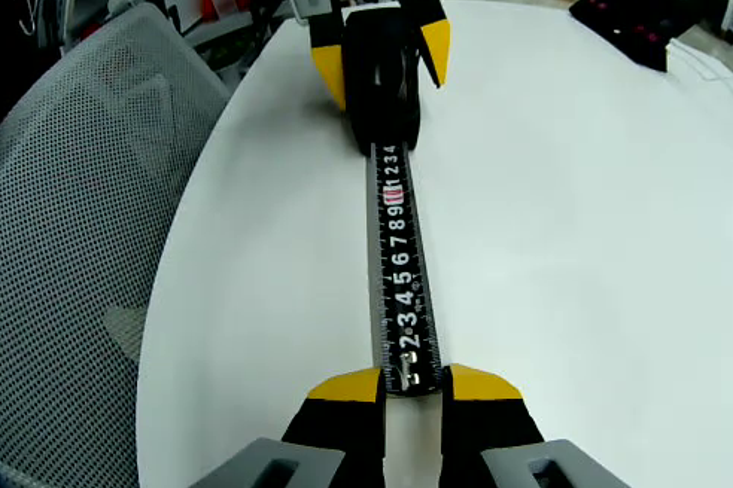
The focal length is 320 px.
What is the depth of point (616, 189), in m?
0.18
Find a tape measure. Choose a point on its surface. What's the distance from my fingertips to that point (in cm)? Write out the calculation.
Where the fingertips would meet: pixel (423, 355), depth ≈ 12.5 cm
Tape measure: pixel (405, 320), depth ≈ 12.9 cm
Forward = object depth − fingertip depth = 12.9 − 12.5 = 0.4 cm
Right of the fingertips ≈ -0.7 cm
Down from the fingertips ≈ -1.5 cm
Total distance = √(forward² + right² + down²) = √(0.4² + (-0.7)² + (-1.5)²) = 1.7 cm
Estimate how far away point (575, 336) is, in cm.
12.9
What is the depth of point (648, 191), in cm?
18.2
